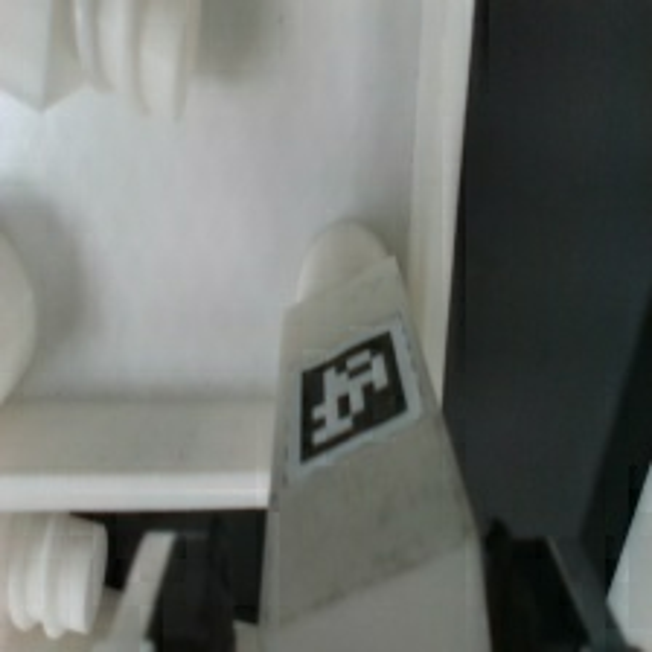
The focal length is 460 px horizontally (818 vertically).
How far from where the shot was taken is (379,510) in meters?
0.074

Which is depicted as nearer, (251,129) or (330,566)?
(330,566)

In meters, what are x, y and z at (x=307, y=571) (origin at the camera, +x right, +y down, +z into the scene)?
(-0.004, 0.022, 0.071)

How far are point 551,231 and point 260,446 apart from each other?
0.103 meters

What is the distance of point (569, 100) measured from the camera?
0.141 meters

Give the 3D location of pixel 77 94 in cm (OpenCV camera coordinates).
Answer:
(-7.3, -3.7, 13.3)

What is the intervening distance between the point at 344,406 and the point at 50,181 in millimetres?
104

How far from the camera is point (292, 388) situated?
0.095 m

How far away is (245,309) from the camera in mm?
151

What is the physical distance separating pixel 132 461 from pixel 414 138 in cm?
10.6

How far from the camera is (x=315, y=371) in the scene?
9.9 centimetres

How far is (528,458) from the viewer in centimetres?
17.0

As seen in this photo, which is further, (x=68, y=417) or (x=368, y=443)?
(x=68, y=417)

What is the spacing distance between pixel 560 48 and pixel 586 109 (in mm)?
14

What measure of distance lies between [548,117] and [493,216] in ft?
0.075

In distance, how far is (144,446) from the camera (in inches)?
5.91

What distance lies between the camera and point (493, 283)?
0.154 meters

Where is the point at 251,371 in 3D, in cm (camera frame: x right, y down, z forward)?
(-2.7, 1.0, 15.6)

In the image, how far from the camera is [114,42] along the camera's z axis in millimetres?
107

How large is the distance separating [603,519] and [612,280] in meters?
0.056
